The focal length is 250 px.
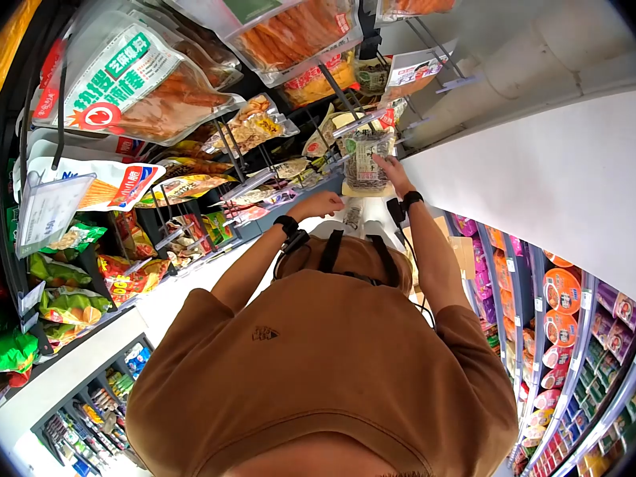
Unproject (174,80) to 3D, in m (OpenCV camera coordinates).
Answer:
(-0.147, -0.162, 0.182)

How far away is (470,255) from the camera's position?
1.036 m

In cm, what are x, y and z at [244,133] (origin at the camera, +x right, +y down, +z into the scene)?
(-14.2, -20.4, 43.2)

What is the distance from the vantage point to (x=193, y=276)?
151.2 centimetres

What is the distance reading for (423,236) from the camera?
461mm

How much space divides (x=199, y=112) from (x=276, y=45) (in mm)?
136

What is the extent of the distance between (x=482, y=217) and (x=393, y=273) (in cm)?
34.5

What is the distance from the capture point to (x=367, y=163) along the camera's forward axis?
0.650 metres

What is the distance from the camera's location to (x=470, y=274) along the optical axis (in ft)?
3.488

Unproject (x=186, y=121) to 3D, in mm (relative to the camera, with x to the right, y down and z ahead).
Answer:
(-177, -157, 270)

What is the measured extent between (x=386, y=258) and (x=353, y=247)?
0.086 meters

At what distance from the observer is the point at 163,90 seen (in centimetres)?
18.3

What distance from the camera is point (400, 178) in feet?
1.948

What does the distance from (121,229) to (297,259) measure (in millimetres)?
533

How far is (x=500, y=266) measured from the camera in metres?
0.922

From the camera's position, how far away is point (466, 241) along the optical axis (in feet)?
3.384
